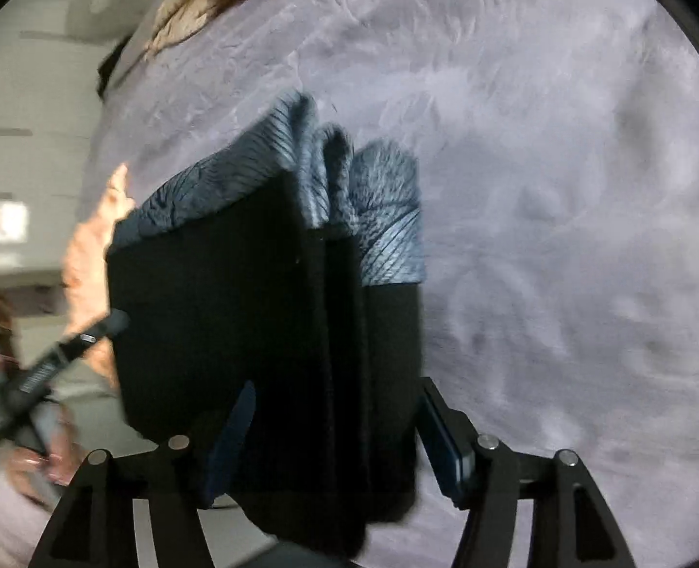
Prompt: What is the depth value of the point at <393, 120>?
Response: Around 0.15 meters.

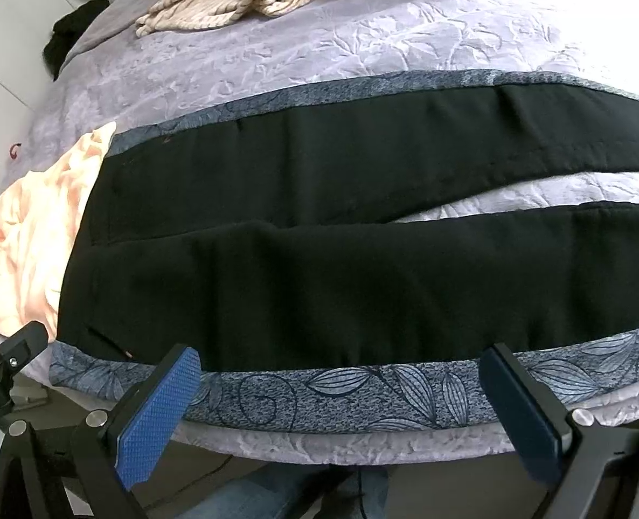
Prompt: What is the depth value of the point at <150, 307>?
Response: Around 0.30 meters.

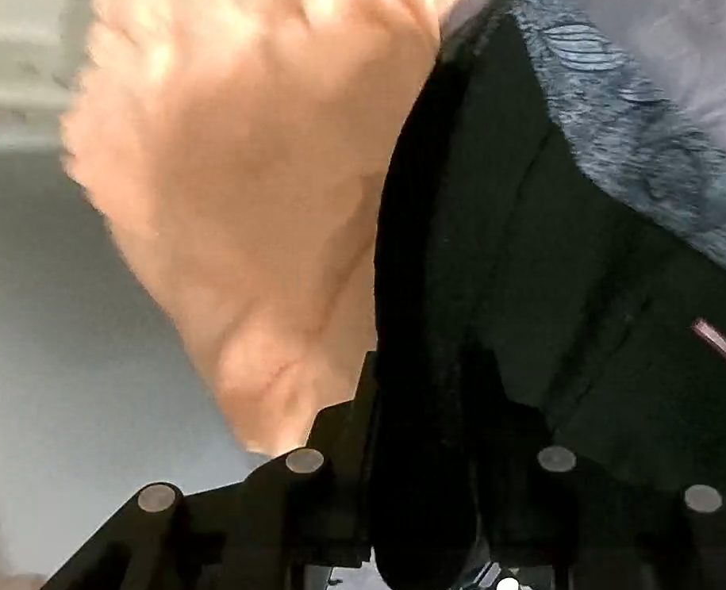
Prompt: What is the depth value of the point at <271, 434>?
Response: Around 0.32 meters.

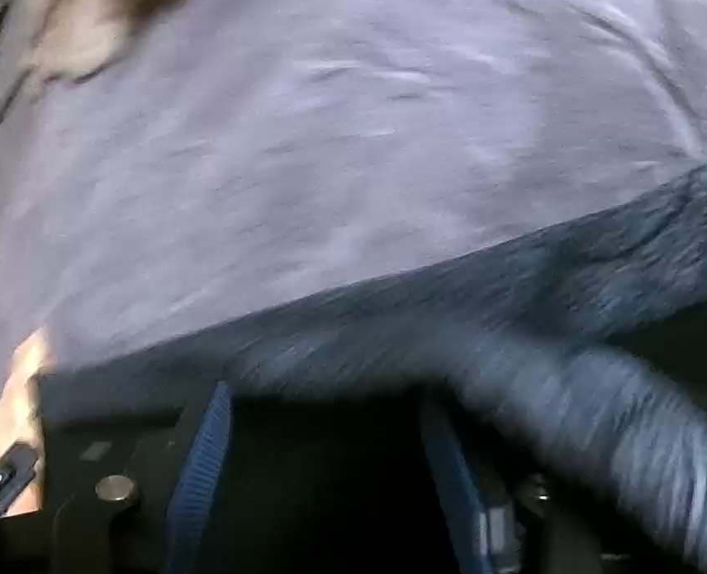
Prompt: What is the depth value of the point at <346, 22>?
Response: Around 0.16 meters.

